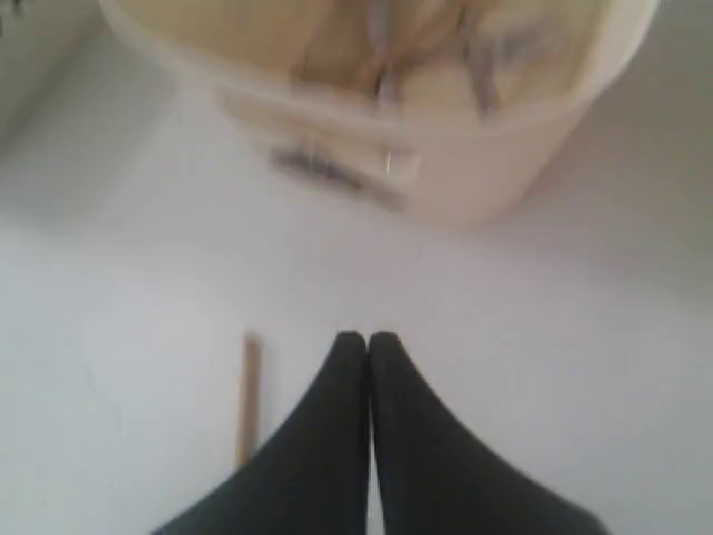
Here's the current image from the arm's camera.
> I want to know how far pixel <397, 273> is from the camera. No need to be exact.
Maybe 0.29 m.
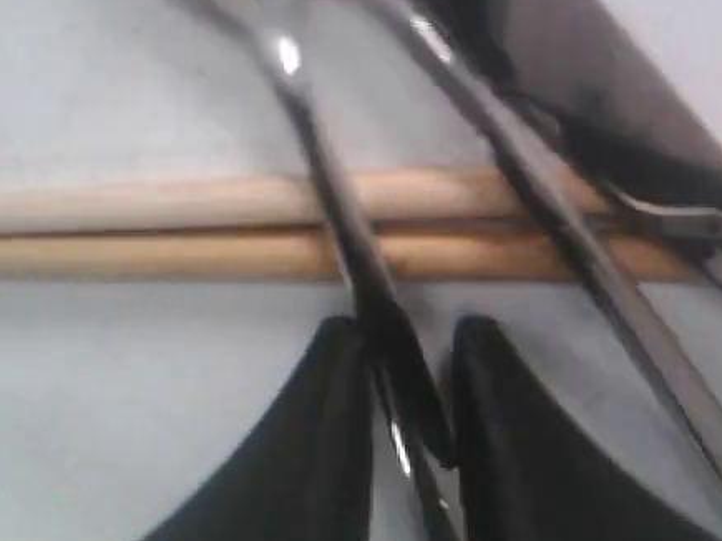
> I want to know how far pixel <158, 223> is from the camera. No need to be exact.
Maybe 0.11 m.
